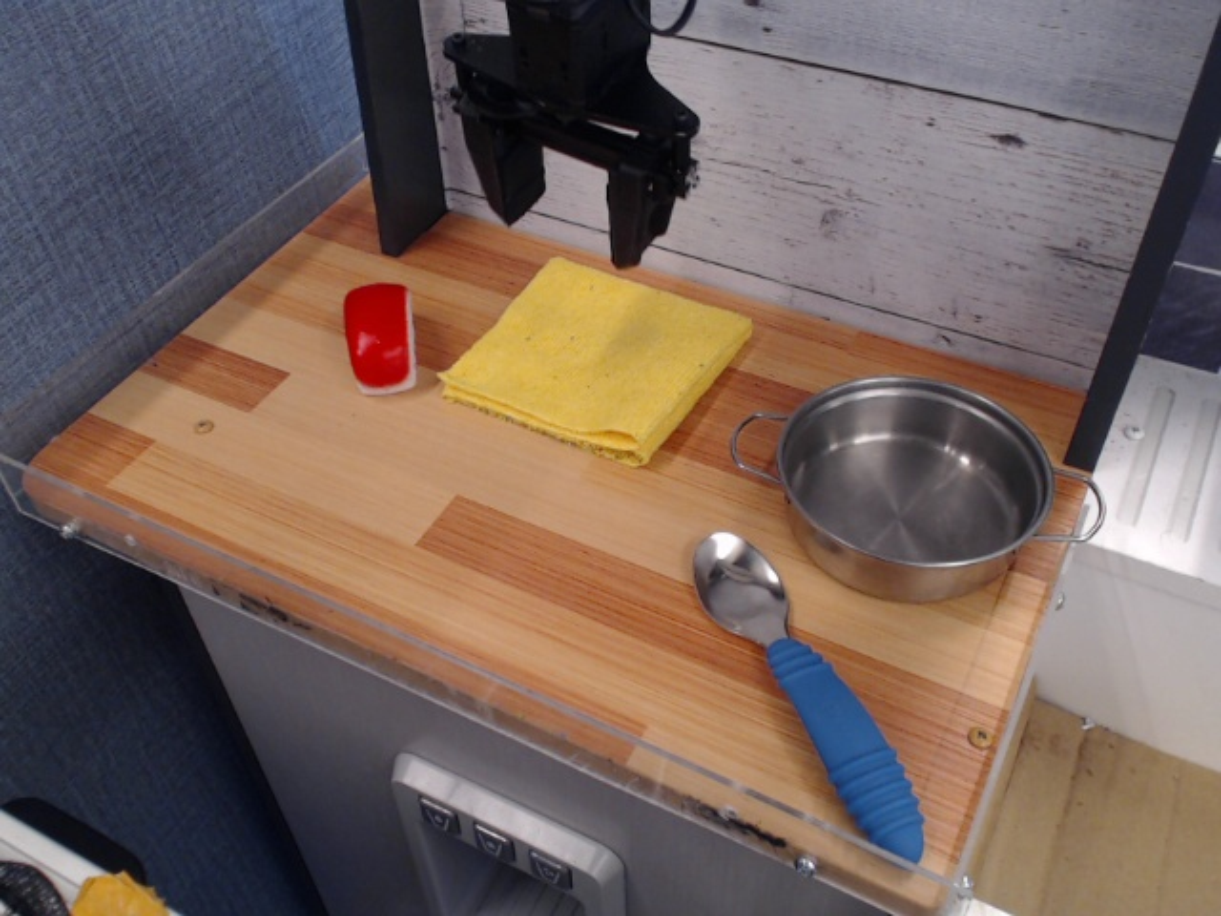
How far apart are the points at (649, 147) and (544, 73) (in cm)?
4.2
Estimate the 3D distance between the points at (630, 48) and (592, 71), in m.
0.024
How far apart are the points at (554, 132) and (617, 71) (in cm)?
3.2
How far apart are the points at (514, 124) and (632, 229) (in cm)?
6.0
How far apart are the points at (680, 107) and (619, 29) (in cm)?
3.3
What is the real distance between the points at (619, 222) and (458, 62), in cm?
8.0
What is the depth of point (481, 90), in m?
0.418
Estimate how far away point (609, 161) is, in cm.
40.7
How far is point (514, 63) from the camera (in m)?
0.389
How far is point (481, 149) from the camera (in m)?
0.427
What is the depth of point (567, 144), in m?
0.413
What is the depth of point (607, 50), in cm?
38.5
